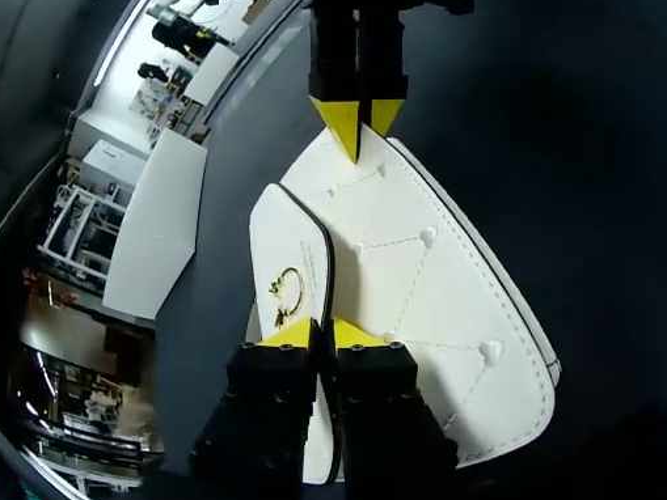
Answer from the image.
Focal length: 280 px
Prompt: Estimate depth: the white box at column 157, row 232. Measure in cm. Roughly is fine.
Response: 41 cm.

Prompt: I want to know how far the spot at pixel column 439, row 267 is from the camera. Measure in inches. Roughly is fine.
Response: 4 in.

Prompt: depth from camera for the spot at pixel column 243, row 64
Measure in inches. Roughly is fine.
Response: 37 in.

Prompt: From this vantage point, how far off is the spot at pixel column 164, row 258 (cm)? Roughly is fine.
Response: 44 cm.

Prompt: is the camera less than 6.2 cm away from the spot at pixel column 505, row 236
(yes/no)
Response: No.

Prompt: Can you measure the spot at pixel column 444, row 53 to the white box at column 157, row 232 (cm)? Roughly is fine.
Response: 49 cm.

